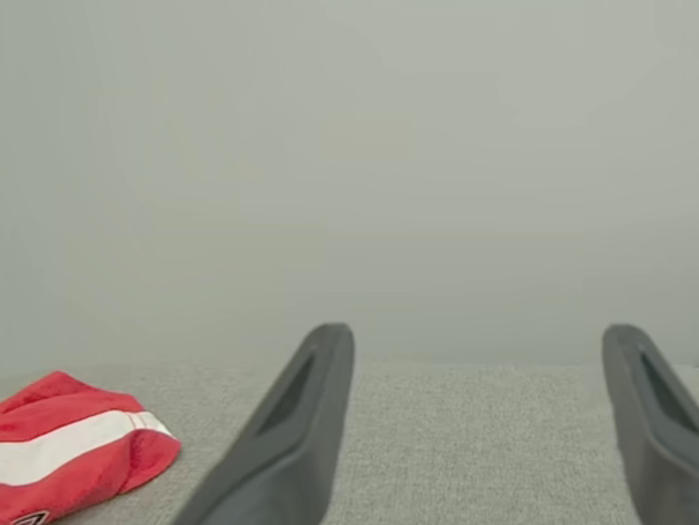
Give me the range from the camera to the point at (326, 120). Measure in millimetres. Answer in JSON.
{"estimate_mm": 676}
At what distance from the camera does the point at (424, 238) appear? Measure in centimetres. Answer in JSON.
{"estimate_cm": 69.4}
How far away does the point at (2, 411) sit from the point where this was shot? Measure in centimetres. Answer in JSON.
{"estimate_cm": 40.5}
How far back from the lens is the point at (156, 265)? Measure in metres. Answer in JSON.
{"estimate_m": 0.785}
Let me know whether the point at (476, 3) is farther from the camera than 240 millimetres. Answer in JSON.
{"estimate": true}
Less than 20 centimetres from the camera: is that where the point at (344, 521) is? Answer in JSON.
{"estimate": false}
